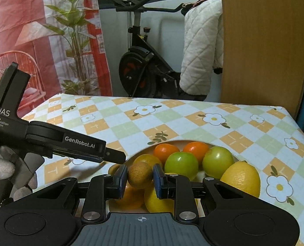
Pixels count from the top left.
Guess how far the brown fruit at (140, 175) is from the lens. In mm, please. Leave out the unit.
125
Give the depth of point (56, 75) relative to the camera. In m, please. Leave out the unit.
0.885
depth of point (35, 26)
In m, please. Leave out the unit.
0.646
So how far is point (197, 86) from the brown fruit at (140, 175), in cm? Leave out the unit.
71.2
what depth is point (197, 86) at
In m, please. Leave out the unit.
0.761
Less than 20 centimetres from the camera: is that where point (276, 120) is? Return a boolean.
False
